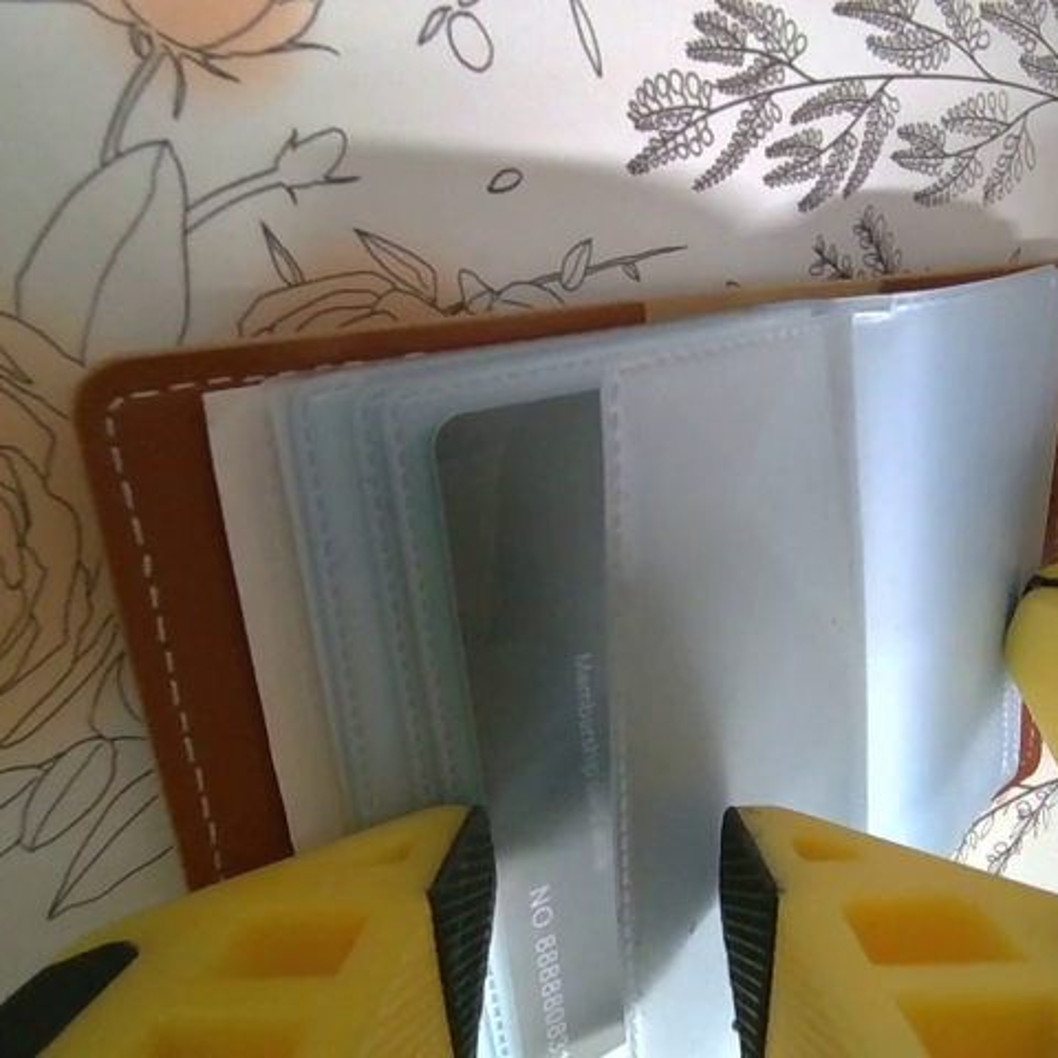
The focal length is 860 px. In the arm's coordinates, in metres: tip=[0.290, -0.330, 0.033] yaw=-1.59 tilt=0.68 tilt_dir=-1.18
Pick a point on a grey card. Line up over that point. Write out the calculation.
Grey card: pixel (527, 638)
Going straight down, the gripper lands at: (579, 825)
Error right in the image ≈ -0.005 m
Error up in the image ≈ 0.024 m
Image right, in the arm's axes = (cos(yaw), sin(yaw)) = (cos(-1.59), sin(-1.59)) = (-0.019, -1.000)
Image up, in the arm's axes = (-sin(yaw), cos(yaw)) = (1.000, -0.019)
Move = error right × image right + error up × image up = -0.005 × (-0.019, -1.000) + 0.024 × (1.000, -0.019) = (0.024, 0.005) m
Goal = tip + move = (0.290, -0.330) + (0.024, 0.005) = (0.314, -0.325) m
Length of the move = √(0.024² + 0.005²) = 0.025 m
Lined up before moving (within 0.02 m)? 0.025 ≥ 0.02, so no
